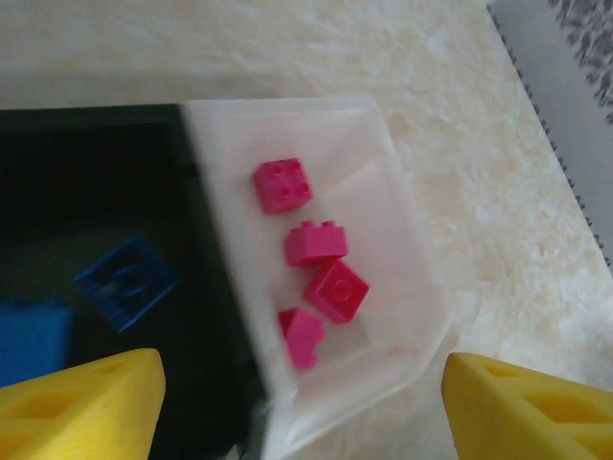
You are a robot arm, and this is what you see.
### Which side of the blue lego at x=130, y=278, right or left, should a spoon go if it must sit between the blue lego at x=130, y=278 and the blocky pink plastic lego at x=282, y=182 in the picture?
Right

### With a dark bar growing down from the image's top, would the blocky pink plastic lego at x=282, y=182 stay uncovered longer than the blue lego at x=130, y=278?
No

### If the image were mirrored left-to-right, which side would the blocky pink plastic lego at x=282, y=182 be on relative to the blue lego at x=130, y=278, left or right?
Left

